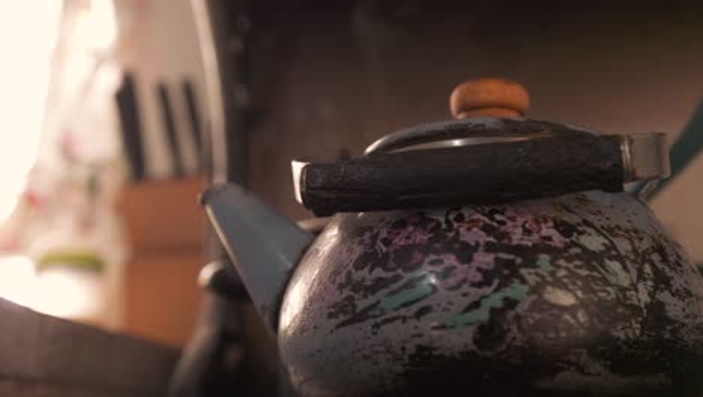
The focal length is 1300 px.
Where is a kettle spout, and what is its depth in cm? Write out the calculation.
Location: (256, 244)
Endpoints: (226, 185), (277, 330)
Apparent size = √((277 - 226)² + (330 - 185)²) = 154 px
Physical size ≈ 7.2 cm
Distance = focal length · physical size / apparent size = 1300 · 7.2 / 154 = 60.8 cm
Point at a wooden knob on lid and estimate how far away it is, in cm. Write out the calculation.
Location: (488, 98)
Endpoints: (449, 100), (529, 98)
Apparent size = √((529 - 449)² + (100 - 98)²) = 80 px
Physical size ≈ 3.7 cm
Distance = focal length · physical size / apparent size = 1300 · 3.7 / 80 = 60.1 cm
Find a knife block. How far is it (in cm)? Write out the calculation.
Location: (162, 257)
Endpoints: (161, 342), (164, 181)
Apparent size = √((164 - 161)² + (342 - 181)²) = 161 px
Physical size ≈ 14.2 cm
Distance = focal length · physical size / apparent size = 1300 · 14.2 / 161 = 114.7 cm
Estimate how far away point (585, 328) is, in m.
0.511
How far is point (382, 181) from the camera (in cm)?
53.1
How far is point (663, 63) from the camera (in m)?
0.800
